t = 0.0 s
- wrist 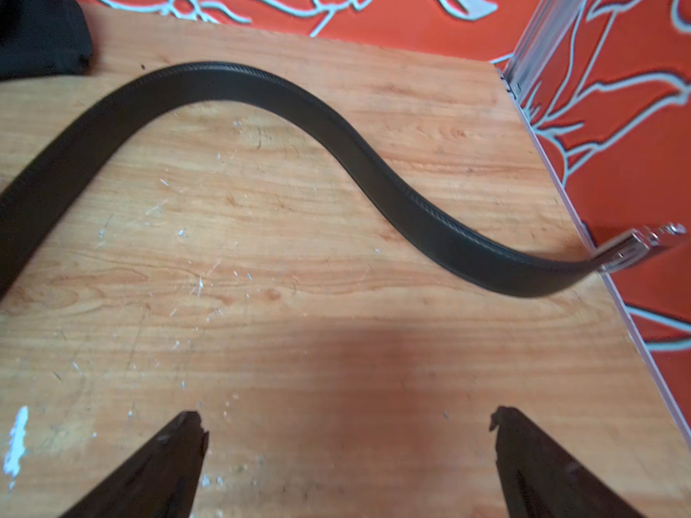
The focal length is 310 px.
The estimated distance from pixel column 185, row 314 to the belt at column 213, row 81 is 0.21 m.
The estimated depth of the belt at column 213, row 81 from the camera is 0.28 m.
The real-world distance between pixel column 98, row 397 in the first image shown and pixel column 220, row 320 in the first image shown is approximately 0.07 m.
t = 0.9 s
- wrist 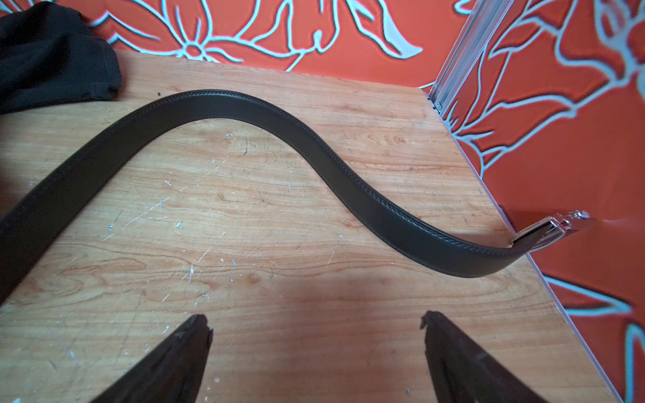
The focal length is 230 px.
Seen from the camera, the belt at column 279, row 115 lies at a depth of 0.26 m.
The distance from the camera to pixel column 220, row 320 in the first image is 0.19 m.
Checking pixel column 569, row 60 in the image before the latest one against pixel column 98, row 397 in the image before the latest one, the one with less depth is pixel column 98, row 397 in the image before the latest one.
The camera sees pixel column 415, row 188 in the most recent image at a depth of 0.26 m.
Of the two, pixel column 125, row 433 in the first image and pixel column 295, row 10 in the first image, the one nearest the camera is pixel column 125, row 433 in the first image.
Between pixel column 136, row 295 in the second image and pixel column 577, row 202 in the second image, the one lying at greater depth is pixel column 577, row 202 in the second image.
